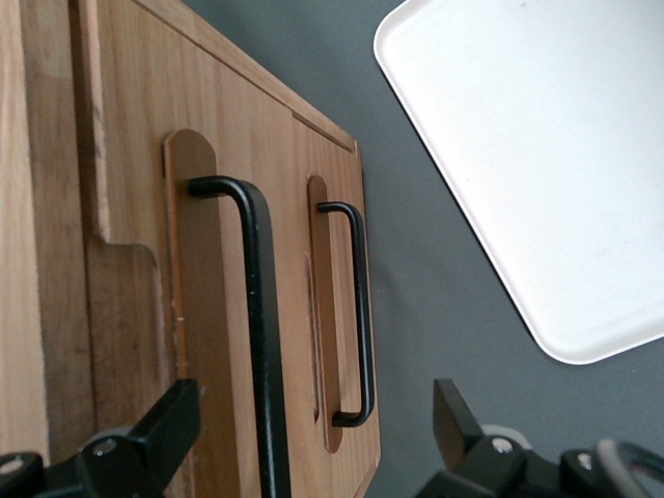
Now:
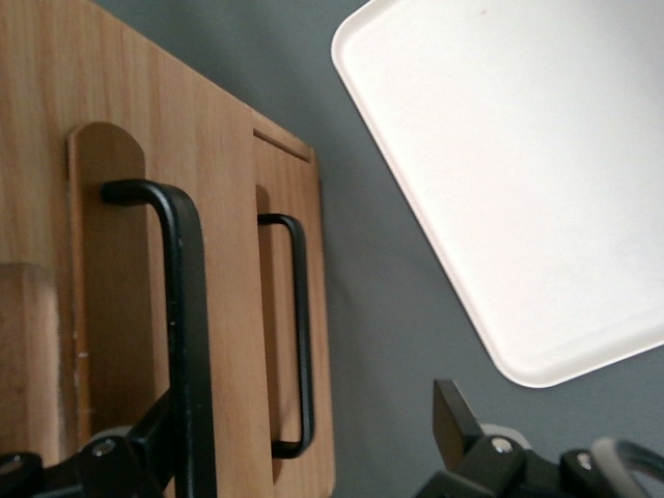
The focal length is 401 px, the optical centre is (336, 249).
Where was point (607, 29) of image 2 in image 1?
[649, 16]
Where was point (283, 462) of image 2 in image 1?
[343, 431]
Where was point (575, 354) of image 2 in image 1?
[615, 332]
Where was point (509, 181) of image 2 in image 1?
[550, 167]
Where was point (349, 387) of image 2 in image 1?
[393, 367]
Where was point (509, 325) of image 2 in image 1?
[550, 305]
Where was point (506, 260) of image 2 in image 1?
[547, 244]
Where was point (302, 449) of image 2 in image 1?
[363, 419]
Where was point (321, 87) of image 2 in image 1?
[363, 81]
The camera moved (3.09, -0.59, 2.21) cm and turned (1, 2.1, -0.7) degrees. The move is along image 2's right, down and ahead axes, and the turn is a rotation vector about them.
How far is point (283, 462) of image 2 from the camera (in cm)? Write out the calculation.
In image 1: (343, 431)
Lens distortion: small
Corrected for the turn = (343, 431) rotated by (-1, -2.1, 0.7) degrees = (326, 440)
Shift in x = 326 - 283 = 43 px
Pixels from centre = 326 - 336 = -10 px
Depth = (focal length × move right - pixels from centre × move ahead) / shift = (401 × 3.09 - (-10) × 2.21) / 43 = (1239.09 - (-22.1)) / 43 = 1261.19 / 43 = 29.3 cm
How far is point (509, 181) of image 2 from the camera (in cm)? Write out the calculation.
In image 1: (550, 167)
Lens distortion: small
Corrected for the turn = (550, 167) rotated by (-1, -2.1, 0.7) degrees = (532, 178)
Shift in x = 532 - 509 = 23 px
Pixels from centre = 532 - 336 = 196 px
Depth = (focal length × move right - pixels from centre × move ahead) / shift = (401 × 3.09 - 196 × 2.21) / 23 = (1239.09 - 433.16) / 23 = 805.93 / 23 = 35.0 cm
